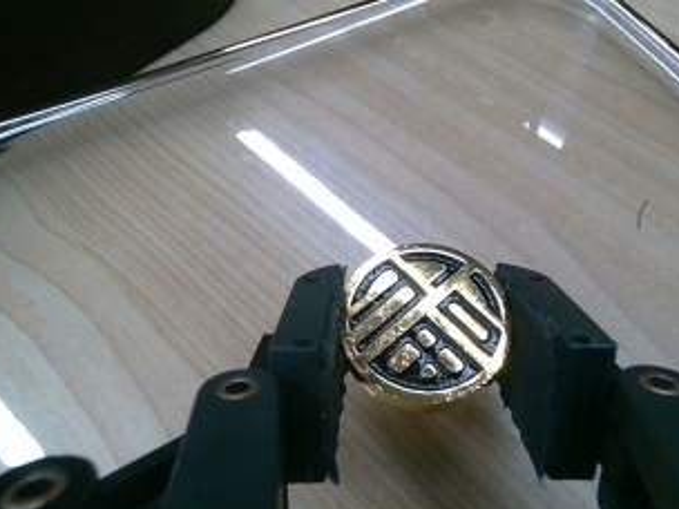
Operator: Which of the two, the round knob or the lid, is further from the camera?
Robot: the lid
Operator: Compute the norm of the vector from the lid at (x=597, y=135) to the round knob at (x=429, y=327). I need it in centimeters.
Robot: 10.8 centimeters
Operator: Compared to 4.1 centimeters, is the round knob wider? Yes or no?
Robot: no
